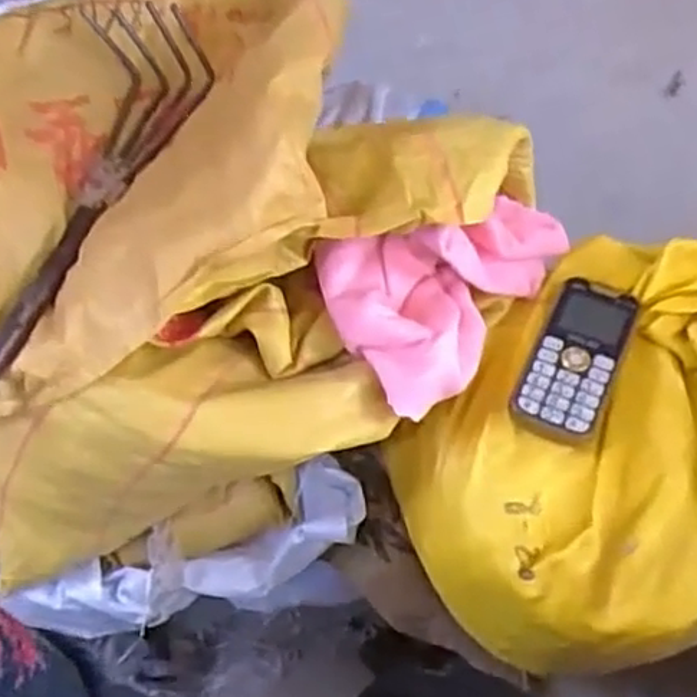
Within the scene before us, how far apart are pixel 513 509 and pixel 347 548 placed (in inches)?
6.20

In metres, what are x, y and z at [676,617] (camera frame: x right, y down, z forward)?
(0.198, 0.162, 0.526)

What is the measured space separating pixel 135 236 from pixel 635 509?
0.361 meters

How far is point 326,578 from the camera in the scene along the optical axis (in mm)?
851

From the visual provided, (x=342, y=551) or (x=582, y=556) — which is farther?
(x=342, y=551)

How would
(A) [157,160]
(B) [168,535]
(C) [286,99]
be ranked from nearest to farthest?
(C) [286,99] < (A) [157,160] < (B) [168,535]

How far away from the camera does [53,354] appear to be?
0.537 meters

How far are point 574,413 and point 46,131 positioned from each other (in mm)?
409

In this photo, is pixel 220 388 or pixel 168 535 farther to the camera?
pixel 168 535

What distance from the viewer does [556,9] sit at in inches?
67.23

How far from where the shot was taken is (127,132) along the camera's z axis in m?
0.621

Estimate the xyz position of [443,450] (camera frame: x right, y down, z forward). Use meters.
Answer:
(0.064, 0.069, 0.583)

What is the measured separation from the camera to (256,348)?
588mm

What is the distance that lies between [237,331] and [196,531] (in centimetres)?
17.9

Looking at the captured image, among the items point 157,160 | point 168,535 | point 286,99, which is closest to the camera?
point 286,99

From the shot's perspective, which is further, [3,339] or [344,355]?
[344,355]

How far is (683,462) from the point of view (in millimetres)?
567

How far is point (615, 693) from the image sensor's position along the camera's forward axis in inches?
26.74

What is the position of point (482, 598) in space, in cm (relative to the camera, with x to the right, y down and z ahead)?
(8.9, 16.6, 57.5)

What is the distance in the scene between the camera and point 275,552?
2.134ft

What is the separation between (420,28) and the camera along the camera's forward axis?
1687mm

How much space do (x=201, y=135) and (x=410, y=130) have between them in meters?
0.143

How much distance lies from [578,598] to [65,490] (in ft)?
1.122
